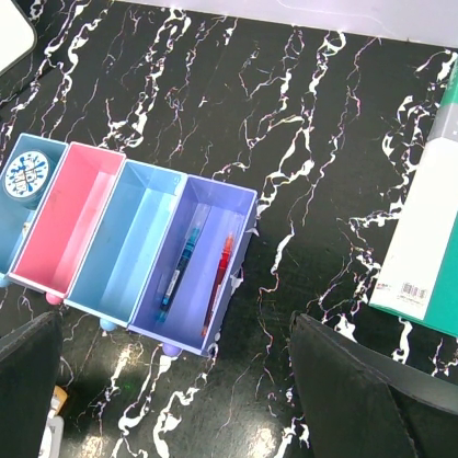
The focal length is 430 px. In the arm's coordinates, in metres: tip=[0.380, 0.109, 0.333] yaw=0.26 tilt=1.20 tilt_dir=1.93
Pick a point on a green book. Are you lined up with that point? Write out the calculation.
Green book: pixel (451, 274)
Going straight down, the gripper lands at: (250, 378)
Gap right in the picture: about 0.202 m
Gap up in the picture: about 0.093 m
Picture right, in the arm's axes = (cos(yaw), sin(yaw)) = (cos(0.26), sin(0.26)) = (0.966, 0.257)
Picture up, in the arm's axes = (-sin(yaw), cos(yaw)) = (-0.257, 0.966)
Move = gap right * picture right + gap up * picture up = 0.202 * (0.966, 0.257) + 0.093 * (-0.257, 0.966) = (0.171, 0.142) m
Target = tip + move = (0.380, 0.109) + (0.171, 0.142) = (0.551, 0.251) m
Length of the move = sqrt(0.171^2 + 0.142^2) = 0.222 m
Lined up (within 0.02 m)? 0.222 >= 0.02, so no
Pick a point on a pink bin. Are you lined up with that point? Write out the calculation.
Pink bin: pixel (67, 219)
Going straight down, the gripper lands at: (250, 378)
Gap right in the picture: about -0.207 m
Gap up in the picture: about 0.187 m
Picture right, in the arm's axes = (cos(yaw), sin(yaw)) = (cos(0.26), sin(0.26)) = (0.966, 0.257)
Picture up, in the arm's axes = (-sin(yaw), cos(yaw)) = (-0.257, 0.966)
Move = gap right * picture right + gap up * picture up = -0.207 * (0.966, 0.257) + 0.187 * (-0.257, 0.966) = (-0.248, 0.127) m
Target = tip + move = (0.380, 0.109) + (-0.248, 0.127) = (0.132, 0.236) m
Length of the move = sqrt((-0.248)^2 + 0.127^2) = 0.279 m
Lined up (within 0.02 m)? 0.279 >= 0.02, so no
